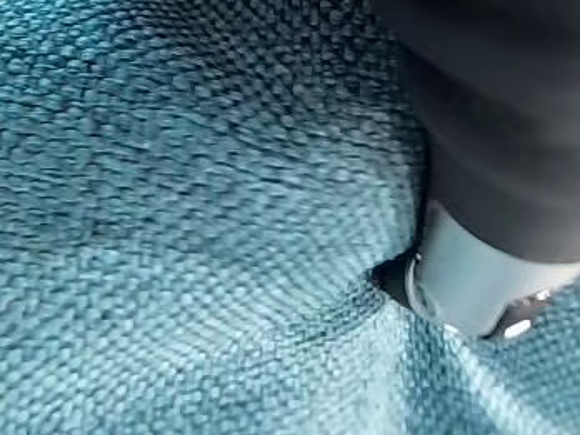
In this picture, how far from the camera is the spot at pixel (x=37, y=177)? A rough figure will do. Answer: 7 cm
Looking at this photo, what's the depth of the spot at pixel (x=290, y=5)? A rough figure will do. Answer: 7 cm
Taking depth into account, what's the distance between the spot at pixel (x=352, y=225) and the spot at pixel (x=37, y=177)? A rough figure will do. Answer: 4 cm
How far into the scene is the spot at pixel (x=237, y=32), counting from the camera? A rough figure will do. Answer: 7 cm
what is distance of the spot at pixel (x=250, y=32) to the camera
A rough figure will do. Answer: 7 cm
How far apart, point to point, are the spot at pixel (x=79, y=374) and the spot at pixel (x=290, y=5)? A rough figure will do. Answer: 6 cm
